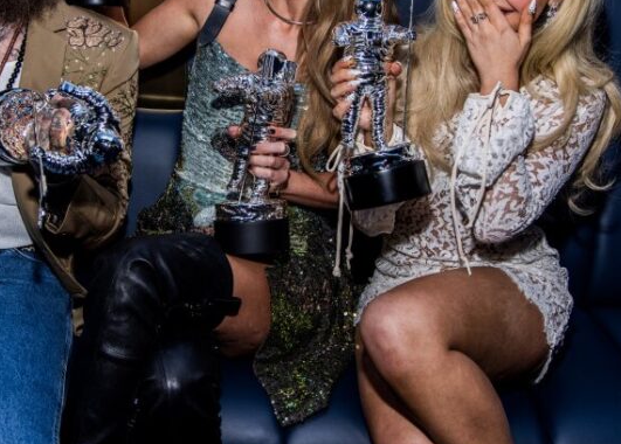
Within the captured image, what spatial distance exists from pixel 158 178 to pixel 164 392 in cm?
84

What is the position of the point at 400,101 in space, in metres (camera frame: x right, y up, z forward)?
(0.20, 0.27, 1.83)

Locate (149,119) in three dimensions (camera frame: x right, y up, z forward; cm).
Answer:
(-45, 28, 220)

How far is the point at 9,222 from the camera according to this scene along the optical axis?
1.73 metres

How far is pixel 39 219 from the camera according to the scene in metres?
1.59

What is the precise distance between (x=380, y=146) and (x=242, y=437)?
64cm

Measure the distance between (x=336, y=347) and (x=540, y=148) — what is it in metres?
0.62

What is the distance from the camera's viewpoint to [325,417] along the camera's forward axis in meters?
1.71

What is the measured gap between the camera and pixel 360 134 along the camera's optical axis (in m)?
1.75

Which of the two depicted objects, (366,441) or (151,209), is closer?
(366,441)

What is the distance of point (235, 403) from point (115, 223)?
0.46 m

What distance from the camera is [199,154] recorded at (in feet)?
6.52

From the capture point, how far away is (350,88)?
65.4 inches

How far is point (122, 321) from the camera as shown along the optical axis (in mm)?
1426

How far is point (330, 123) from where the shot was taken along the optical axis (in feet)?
6.21

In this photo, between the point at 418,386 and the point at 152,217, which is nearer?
the point at 418,386

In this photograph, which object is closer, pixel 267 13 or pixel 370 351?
pixel 370 351

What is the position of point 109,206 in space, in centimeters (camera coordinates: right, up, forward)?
(-43, 3, 172)

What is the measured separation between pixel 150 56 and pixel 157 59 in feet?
0.07

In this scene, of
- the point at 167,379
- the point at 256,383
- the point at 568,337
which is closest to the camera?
the point at 167,379

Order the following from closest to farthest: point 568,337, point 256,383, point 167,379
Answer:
point 167,379
point 256,383
point 568,337

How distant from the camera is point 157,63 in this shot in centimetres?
228

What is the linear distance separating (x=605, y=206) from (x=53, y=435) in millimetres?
1528
